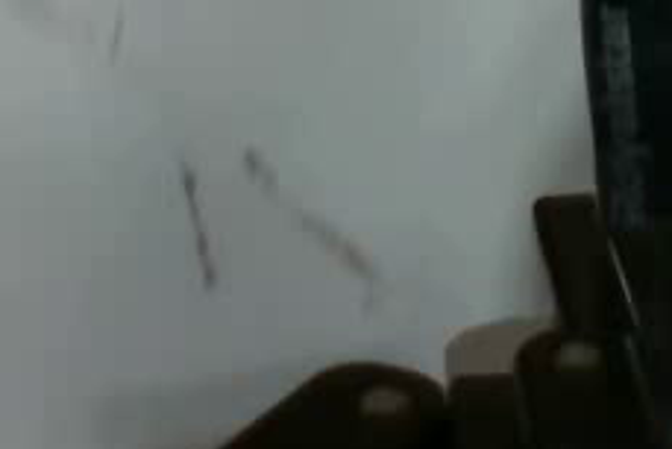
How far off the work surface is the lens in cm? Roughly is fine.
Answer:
38
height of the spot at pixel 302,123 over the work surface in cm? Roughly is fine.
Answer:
0
